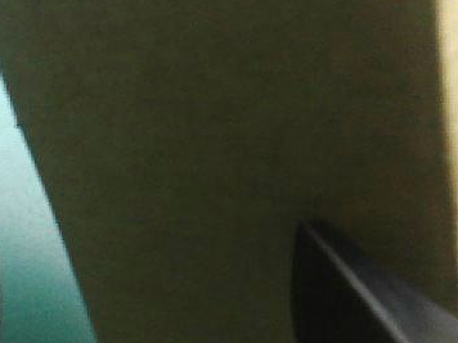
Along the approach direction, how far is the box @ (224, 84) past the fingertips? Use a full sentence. For the fingertips to be even with the box, the arm must advance 12mm.
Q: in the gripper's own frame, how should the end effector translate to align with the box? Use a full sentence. The lateral and vertical move bringing the gripper in line with the box is 14mm to the right and 33mm up.
